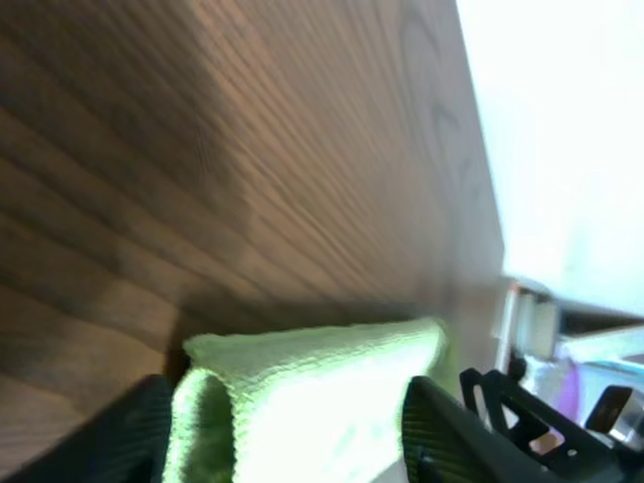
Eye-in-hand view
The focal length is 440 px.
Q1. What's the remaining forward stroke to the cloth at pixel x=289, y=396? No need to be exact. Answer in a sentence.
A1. The approach-axis offset between the TCP and the cloth at pixel x=289, y=396 is 2 in.

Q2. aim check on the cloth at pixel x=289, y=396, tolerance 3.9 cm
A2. No

